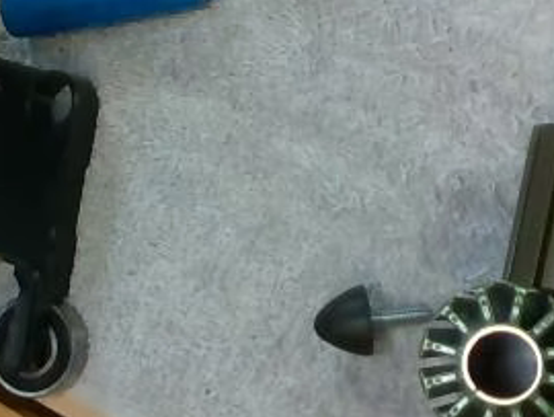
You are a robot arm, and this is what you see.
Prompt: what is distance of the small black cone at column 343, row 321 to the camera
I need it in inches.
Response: 13.3 in

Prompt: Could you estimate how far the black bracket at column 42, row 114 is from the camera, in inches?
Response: 15.0 in

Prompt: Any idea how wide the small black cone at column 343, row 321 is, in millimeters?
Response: 16 mm

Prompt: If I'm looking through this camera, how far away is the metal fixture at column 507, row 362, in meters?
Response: 0.300 m

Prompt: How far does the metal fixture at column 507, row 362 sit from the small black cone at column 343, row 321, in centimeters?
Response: 5.2 cm

